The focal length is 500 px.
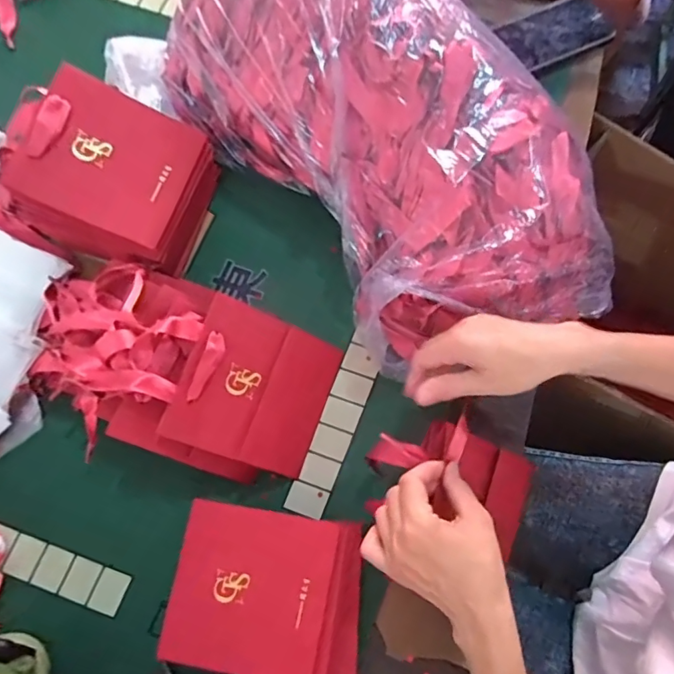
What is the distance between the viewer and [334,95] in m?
0.497

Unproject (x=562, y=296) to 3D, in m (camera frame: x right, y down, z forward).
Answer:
(0.214, -0.037, 0.457)

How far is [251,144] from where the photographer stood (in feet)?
1.912

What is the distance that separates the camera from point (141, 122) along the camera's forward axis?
1.869ft

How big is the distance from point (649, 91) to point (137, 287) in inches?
46.78

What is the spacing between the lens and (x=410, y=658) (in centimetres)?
43.1

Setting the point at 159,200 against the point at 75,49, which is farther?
the point at 75,49

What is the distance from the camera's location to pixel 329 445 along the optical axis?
51.2cm

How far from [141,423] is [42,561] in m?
0.183

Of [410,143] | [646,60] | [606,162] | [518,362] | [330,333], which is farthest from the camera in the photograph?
[646,60]

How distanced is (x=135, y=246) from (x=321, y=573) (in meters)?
0.367

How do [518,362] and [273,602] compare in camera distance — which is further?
[273,602]

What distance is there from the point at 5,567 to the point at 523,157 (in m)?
0.622

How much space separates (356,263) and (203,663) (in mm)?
386

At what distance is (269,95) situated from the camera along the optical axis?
52.7 cm

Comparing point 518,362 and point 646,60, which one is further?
point 646,60

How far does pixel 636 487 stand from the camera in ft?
1.589

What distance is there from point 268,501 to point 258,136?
0.370 metres

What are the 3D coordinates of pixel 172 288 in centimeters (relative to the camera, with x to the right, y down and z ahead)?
(-15.5, -4.2, 52.4)

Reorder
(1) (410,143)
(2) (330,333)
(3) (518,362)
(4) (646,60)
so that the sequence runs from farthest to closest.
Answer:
(4) (646,60) → (2) (330,333) → (1) (410,143) → (3) (518,362)

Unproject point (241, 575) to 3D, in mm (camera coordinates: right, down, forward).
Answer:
(-84, 218, 449)

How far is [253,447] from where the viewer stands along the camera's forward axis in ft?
1.581

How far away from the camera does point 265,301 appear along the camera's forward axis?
22.79 inches
